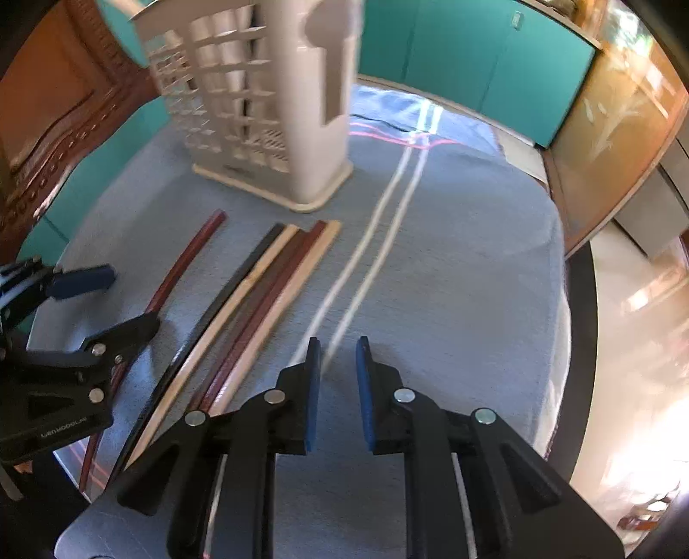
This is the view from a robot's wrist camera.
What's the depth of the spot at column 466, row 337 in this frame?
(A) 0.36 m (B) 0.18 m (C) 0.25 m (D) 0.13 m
D
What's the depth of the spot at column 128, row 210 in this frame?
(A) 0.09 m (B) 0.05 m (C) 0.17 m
C
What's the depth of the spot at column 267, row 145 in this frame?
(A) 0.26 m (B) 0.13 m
B
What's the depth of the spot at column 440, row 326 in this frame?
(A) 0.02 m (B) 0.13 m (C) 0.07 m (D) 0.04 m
B
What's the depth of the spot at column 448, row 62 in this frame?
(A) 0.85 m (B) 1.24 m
A
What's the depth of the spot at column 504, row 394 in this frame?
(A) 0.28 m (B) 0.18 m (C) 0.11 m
C
